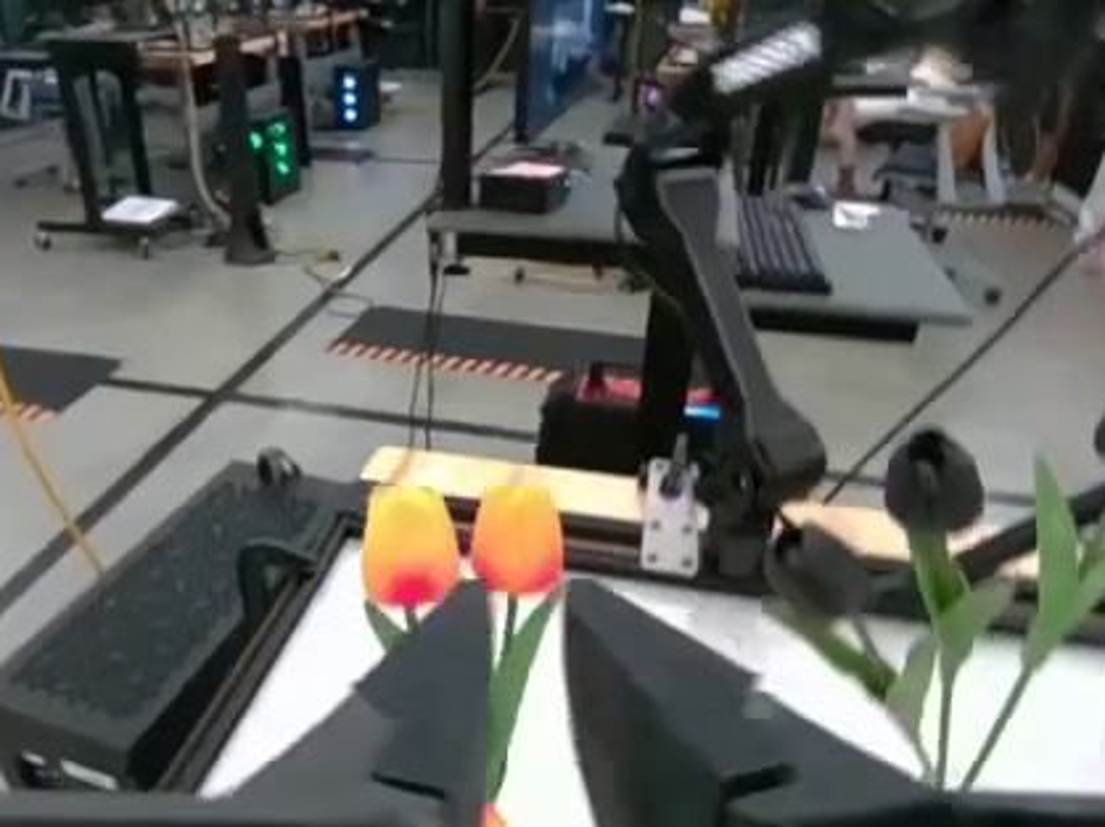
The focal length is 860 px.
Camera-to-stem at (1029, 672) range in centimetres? 43.6 centimetres
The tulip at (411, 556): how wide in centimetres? 3.3 centimetres
